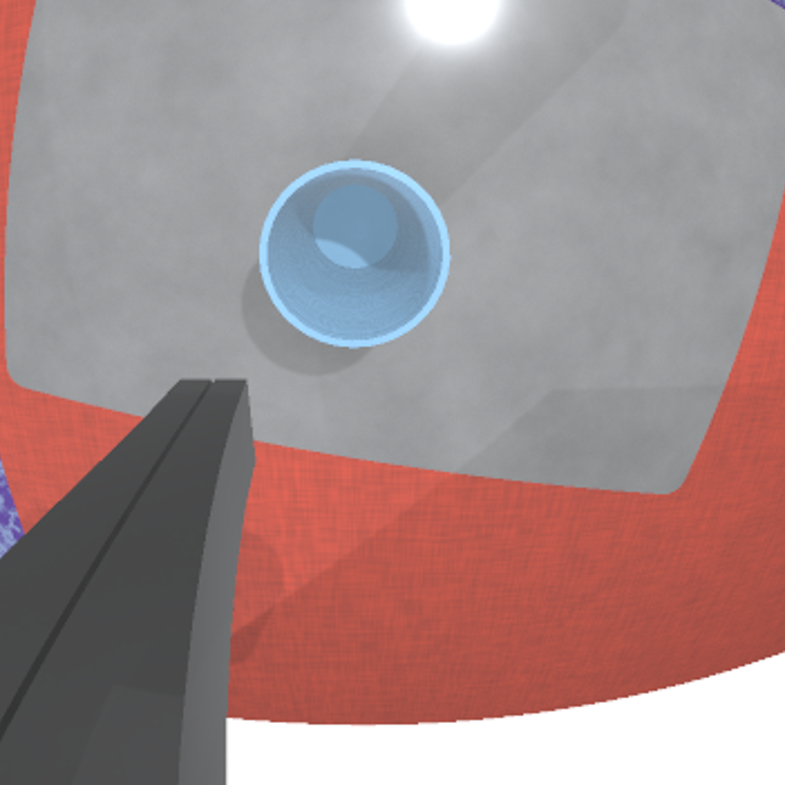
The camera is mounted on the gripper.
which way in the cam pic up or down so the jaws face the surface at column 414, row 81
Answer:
Up
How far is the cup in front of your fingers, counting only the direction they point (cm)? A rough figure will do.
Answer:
Around 20 cm
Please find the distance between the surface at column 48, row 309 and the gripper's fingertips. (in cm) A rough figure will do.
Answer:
Around 27 cm
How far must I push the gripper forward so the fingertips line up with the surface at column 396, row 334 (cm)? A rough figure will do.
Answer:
Around 11 cm
